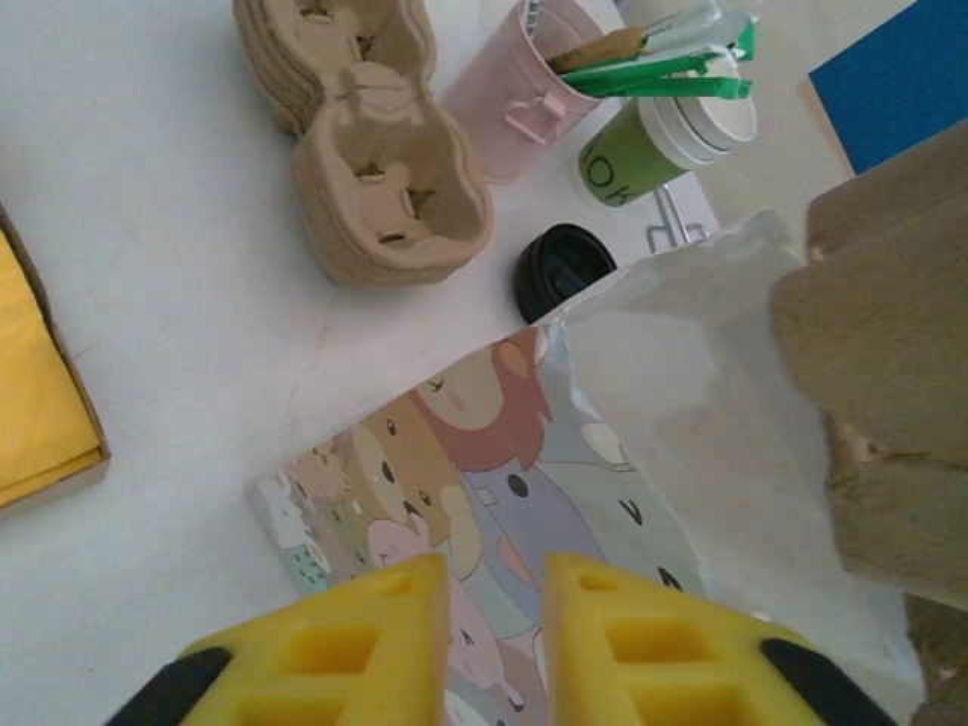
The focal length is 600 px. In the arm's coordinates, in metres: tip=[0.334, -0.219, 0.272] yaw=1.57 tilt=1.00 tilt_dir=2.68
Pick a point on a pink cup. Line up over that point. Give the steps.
Pink cup: at (508, 99)
Spot straight below the gripper: (197, 603)
Offset right in the image ~ 0.130 m
Offset up in the image ~ 0.325 m
Image right, in the arm's axes = (cos(yaw), sin(yaw)) = (cos(1.57), sin(1.57)) = (0.001, 1.000)
Image up, in the arm's axes = (-sin(yaw), cos(yaw)) = (-1.000, 0.001)
Move = offset right * image right + offset up * image up = 0.130 * (0.001, 1.000) + 0.325 * (-1.000, 0.001) = (-0.325, 0.130) m
Target = tip + move = (0.334, -0.219) + (-0.325, 0.130) = (0.009, -0.089) m
Distance to move = sqrt((-0.325)**2 + 0.130**2) = 0.350 m
Lined up to begin with (within 0.02 m)? 0.350 >= 0.02, so no
